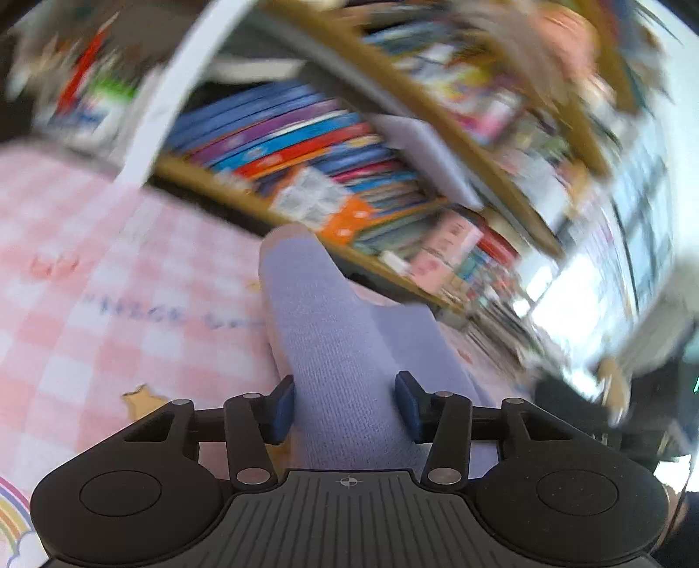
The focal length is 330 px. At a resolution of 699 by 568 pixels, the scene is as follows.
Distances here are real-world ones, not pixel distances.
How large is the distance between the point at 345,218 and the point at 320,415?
0.43 m

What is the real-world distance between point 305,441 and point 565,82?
772 mm

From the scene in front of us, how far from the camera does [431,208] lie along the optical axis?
2.015 ft

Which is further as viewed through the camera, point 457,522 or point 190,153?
point 190,153

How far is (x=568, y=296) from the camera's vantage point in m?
1.53

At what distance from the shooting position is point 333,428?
116mm

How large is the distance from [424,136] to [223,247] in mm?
316

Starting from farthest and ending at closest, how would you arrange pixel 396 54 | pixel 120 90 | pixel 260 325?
pixel 396 54, pixel 120 90, pixel 260 325

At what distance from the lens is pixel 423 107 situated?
0.47 m

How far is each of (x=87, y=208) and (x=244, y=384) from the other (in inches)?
9.28

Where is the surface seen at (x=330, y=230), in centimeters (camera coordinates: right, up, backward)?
(-3.1, 11.2, -51.2)

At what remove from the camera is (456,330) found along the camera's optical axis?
72.4 cm

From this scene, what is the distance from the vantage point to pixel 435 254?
0.60 meters

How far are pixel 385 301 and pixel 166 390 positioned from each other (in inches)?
17.19

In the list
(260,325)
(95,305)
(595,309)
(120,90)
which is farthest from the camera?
(595,309)

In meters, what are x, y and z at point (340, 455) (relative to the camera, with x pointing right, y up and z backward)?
(-0.003, -0.056, -0.108)

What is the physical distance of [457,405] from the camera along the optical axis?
9.5cm

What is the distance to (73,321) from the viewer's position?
0.14 meters

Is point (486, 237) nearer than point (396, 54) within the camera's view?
No

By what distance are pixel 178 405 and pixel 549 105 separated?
785 millimetres

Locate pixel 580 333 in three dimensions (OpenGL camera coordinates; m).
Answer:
(1.604, -0.221, -1.860)

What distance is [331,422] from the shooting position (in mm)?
117
